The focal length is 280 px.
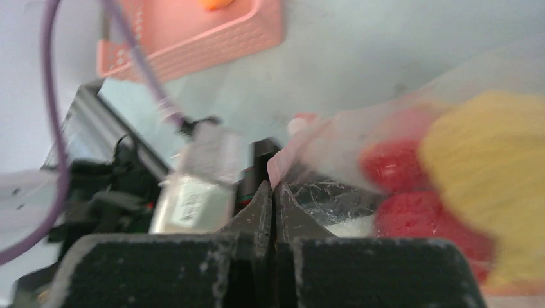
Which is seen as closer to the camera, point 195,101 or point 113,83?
point 195,101

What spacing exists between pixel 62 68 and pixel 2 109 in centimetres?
13.0

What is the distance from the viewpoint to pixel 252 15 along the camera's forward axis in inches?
11.66

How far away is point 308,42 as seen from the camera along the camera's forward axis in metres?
0.355

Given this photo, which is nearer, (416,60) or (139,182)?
(416,60)

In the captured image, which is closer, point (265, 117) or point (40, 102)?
point (265, 117)

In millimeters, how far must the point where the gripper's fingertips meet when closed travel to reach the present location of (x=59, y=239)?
170

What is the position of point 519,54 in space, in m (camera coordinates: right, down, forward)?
(0.227, -0.093, 0.254)

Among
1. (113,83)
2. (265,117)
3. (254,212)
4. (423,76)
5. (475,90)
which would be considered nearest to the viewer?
(254,212)

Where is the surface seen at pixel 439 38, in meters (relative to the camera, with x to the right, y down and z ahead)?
(0.172, -0.121, 0.286)

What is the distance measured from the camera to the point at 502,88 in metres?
0.257

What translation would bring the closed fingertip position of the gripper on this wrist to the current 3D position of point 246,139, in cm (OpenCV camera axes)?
(-3.9, -3.8, 23.5)

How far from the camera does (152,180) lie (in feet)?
1.473

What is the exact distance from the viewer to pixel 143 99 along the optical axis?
49.6 cm

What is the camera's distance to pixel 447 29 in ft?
0.929

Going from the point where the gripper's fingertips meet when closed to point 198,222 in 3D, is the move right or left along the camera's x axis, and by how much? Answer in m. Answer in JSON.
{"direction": "left", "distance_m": 0.033}

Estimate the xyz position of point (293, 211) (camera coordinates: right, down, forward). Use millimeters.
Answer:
(7, 21, 100)

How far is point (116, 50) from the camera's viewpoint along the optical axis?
1.467 feet

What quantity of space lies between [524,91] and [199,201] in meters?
0.301

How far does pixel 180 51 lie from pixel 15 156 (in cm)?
50.9

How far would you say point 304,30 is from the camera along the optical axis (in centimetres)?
35.9

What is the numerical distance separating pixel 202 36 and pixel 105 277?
0.339m

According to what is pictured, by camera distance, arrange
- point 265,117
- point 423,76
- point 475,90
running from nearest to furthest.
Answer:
point 475,90 → point 423,76 → point 265,117

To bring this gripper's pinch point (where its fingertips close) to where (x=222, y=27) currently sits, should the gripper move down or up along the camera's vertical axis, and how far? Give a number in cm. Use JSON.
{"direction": "up", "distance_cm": 16.2}

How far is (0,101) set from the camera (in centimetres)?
51.5

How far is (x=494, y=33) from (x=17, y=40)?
0.705m

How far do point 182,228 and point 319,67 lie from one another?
0.917 feet
